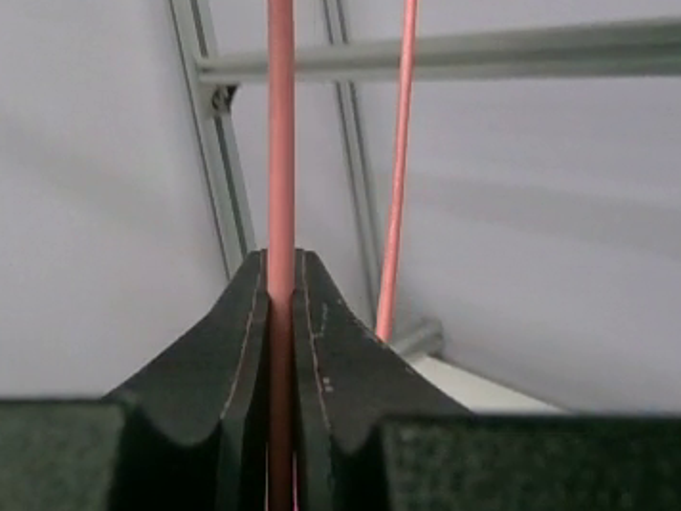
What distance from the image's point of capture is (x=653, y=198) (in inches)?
31.92

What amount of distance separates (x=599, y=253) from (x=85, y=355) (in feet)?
2.10

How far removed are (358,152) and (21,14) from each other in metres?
0.54

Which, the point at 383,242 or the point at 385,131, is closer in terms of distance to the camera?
the point at 385,131

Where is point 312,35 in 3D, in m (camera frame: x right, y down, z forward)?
(-0.039, -0.309, 1.024)

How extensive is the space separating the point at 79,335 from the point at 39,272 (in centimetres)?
10.0

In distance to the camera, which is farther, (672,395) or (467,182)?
(467,182)

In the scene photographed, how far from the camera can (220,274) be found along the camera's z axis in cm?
104.1

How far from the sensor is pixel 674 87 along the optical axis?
748 millimetres

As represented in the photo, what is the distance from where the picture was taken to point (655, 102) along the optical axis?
76.8cm

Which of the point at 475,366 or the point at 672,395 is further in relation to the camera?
the point at 475,366

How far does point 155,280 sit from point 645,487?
3.216 feet

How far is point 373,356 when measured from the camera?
94mm

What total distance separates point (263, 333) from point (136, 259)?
2.921ft

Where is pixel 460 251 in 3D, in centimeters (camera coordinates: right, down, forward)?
(16.6, -0.7, 106.5)

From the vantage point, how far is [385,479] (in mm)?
36

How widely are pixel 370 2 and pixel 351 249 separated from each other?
396mm

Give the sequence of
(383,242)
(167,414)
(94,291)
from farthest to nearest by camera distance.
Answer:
(383,242), (94,291), (167,414)

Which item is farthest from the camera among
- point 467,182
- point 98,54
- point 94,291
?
point 467,182

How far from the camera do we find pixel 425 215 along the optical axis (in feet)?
3.60

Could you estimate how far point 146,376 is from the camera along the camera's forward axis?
0.09 m

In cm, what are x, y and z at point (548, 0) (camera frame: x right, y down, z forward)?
(22.2, -27.3, 79.2)

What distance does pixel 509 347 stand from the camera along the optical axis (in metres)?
1.05
